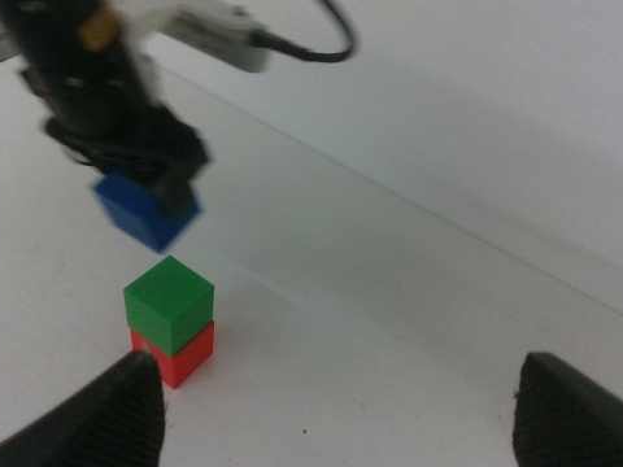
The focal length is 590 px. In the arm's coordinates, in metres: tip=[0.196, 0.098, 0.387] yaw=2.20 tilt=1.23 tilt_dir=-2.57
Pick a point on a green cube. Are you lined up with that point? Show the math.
Green cube: at (168, 302)
Going straight down, the gripper lands: below the image
Error right in the image ≈ -0.079 m
Error up in the image ≈ 0.249 m
Image right, in the arm's axes = (cos(yaw), sin(yaw)) = (cos(2.20), sin(2.20)) = (-0.589, 0.808)
Image up, in the arm's axes = (-sin(yaw), cos(yaw)) = (-0.808, -0.589)
Move = error right · image right + error up · image up = -0.079 · (-0.589, 0.808) + 0.249 · (-0.808, -0.589) = (-0.155, -0.210) m
New position = tip + move = (0.196, 0.098) + (-0.155, -0.210) = (0.041, -0.112) m
Distance to move = √((-0.155)² + (-0.210)²) = 0.261 m
Lined up (within 0.02 m)? 0.261 ≥ 0.02, so no
